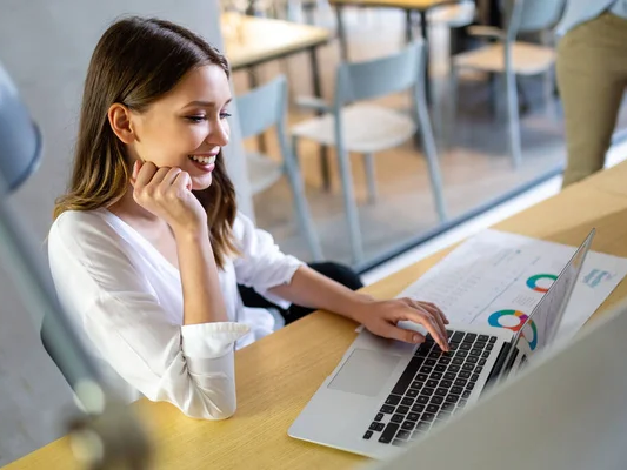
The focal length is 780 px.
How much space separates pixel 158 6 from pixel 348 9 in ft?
15.2

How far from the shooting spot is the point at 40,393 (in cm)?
213

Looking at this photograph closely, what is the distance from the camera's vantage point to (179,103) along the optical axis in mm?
1166

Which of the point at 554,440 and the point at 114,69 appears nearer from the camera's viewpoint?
the point at 554,440

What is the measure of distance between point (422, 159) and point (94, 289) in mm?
2862

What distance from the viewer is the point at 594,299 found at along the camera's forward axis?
1242 millimetres

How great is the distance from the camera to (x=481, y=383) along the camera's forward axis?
3.48ft

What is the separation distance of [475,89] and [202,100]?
3.66 meters

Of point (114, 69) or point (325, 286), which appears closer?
point (114, 69)

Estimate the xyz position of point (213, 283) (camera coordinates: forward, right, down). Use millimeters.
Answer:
(1137, -145, 71)

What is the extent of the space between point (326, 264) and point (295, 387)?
21.4 inches

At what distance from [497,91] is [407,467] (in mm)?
4162

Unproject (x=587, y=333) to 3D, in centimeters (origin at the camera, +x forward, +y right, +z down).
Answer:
(53, 18, 7)

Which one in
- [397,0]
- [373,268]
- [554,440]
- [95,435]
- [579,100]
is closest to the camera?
[95,435]

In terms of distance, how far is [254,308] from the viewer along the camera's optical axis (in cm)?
156

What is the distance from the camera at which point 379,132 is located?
3.05 m

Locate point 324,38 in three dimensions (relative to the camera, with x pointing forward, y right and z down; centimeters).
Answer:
(326, 4, -82)

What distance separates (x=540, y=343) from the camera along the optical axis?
962 mm

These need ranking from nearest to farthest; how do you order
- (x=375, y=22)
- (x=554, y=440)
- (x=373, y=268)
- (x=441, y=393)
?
(x=554, y=440) → (x=441, y=393) → (x=373, y=268) → (x=375, y=22)

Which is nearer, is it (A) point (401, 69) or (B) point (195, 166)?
(B) point (195, 166)

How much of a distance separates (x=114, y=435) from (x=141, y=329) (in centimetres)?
72

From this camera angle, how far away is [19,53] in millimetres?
1875

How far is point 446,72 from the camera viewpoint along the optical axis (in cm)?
494
